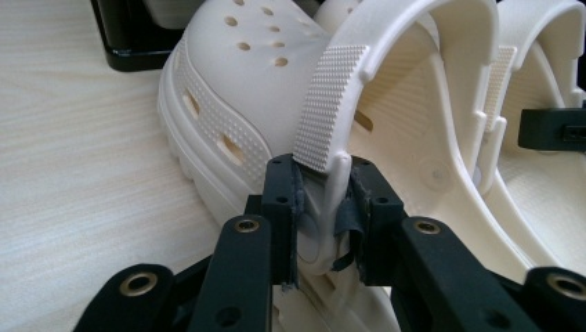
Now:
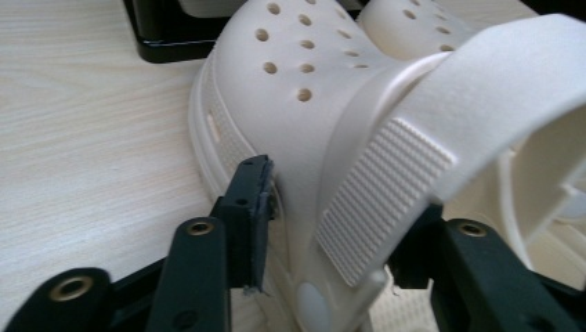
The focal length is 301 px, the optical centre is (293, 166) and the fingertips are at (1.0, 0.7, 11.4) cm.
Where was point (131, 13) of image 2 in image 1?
[100, 23]
